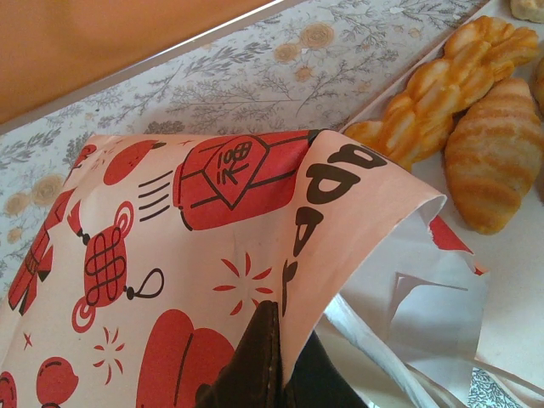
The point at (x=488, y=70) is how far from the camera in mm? 295 millimeters
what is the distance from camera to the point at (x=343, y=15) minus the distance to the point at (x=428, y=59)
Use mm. 55 millimeters
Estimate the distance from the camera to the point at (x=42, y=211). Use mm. 368 millimeters
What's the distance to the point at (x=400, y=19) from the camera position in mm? 367 millimeters
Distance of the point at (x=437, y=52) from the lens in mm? 332 millimeters
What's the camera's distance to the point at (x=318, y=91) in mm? 354 millimeters
